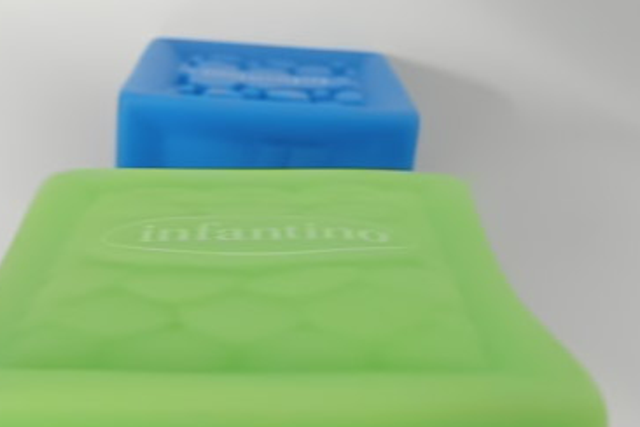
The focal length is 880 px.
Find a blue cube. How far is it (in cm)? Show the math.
Pixel: (205, 104)
Edge pixels: (119, 103), (412, 104)
Span in pixels = √((412 − 119)² + (104 − 103)²) = 293 px
Actual span ≈ 5.2 cm
Distance = focal length × actual span / span in pixels = 880 × 5.2 / 293 = 15.6 cm
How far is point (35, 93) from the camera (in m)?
0.206
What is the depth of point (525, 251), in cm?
21.5
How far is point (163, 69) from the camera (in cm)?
17.5
